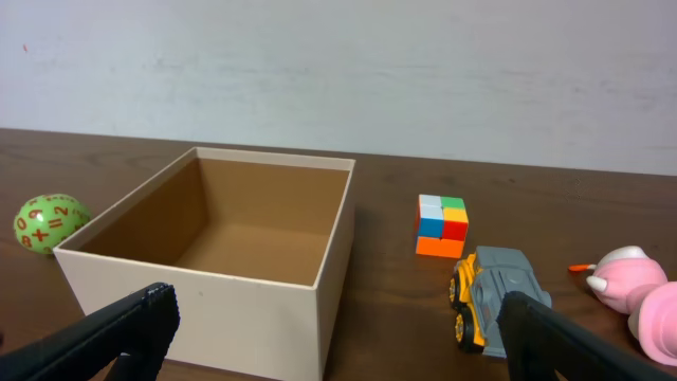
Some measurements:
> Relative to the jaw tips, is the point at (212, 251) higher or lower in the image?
Higher
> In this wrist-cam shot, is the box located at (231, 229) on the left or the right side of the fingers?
Left
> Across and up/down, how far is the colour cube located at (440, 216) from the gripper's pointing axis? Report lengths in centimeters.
10.8 cm to the right, then 10.4 cm down
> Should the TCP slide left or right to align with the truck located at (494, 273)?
Right
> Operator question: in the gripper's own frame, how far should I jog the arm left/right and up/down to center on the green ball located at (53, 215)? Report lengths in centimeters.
29.2 cm to the left, then 9.9 cm down
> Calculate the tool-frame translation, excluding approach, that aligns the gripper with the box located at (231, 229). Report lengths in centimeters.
13.0 cm to the left, then 14.8 cm down
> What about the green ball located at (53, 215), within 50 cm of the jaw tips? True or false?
True
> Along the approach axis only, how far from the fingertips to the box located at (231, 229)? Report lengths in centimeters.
29.0 cm
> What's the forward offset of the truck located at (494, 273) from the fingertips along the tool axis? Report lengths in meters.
0.139 m
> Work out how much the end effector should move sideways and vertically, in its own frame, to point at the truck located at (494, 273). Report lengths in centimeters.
12.0 cm to the right, then 9.5 cm down
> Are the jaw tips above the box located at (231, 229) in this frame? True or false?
False
